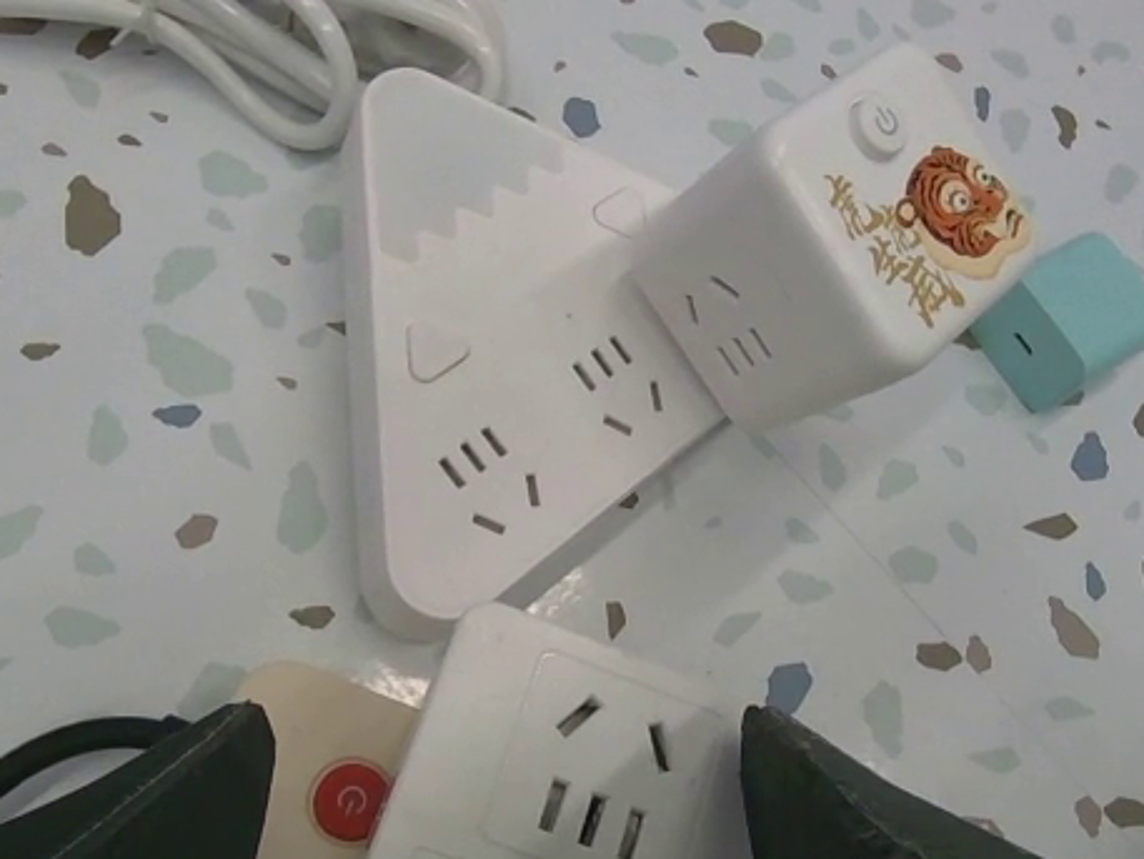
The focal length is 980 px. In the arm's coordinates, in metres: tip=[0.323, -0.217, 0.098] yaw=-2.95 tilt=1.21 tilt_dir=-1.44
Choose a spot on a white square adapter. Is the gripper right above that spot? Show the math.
White square adapter: at (579, 820)
Spot straight below the gripper: (502, 725)
Offset right in the image ≈ 0.011 m
Offset up in the image ≈ -0.014 m
Image right, in the arm's axes = (cos(yaw), sin(yaw)) = (cos(-2.95), sin(-2.95)) = (-0.982, -0.190)
Image up, in the arm's axes = (-sin(yaw), cos(yaw)) = (0.190, -0.982)
Move = offset right × image right + offset up × image up = 0.011 × (-0.982, -0.190) + (-0.014) × (0.190, -0.982) = (-0.013, 0.012) m
Goal = tip + move = (0.323, -0.217) + (-0.013, 0.012) = (0.310, -0.205) m
Length of the move = √((-0.013)² + 0.012²) = 0.018 m
Lined up (within 0.02 m)? 0.018 < 0.02, so yes
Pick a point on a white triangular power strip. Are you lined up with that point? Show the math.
White triangular power strip: at (491, 379)
Spot straight below the gripper: (502, 725)
Offset right in the image ≈ 0.002 m
Offset up in the image ≈ 0.090 m
Image right, in the arm's axes = (cos(yaw), sin(yaw)) = (cos(-2.95), sin(-2.95)) = (-0.982, -0.190)
Image up, in the arm's axes = (-sin(yaw), cos(yaw)) = (0.190, -0.982)
Move = offset right × image right + offset up × image up = 0.002 × (-0.982, -0.190) + 0.090 × (0.190, -0.982) = (0.015, -0.089) m
Goal = tip + move = (0.323, -0.217) + (0.015, -0.089) = (0.338, -0.306) m
Length of the move = √(0.015² + (-0.089)²) = 0.090 m
Lined up (within 0.02 m)? 0.090 ≥ 0.02, so no
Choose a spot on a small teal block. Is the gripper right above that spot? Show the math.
Small teal block: at (1062, 324)
Spot straight below the gripper: (502, 725)
Offset right in the image ≈ 0.171 m
Offset up in the image ≈ 0.137 m
Image right, in the arm's axes = (cos(yaw), sin(yaw)) = (cos(-2.95), sin(-2.95)) = (-0.982, -0.190)
Image up, in the arm's axes = (-sin(yaw), cos(yaw)) = (0.190, -0.982)
Move = offset right × image right + offset up × image up = 0.171 × (-0.982, -0.190) + 0.137 × (0.190, -0.982) = (-0.142, -0.167) m
Goal = tip + move = (0.323, -0.217) + (-0.142, -0.167) = (0.181, -0.384) m
Length of the move = √((-0.142)² + (-0.167)²) = 0.219 m
Lined up (within 0.02 m)? 0.219 ≥ 0.02, so no
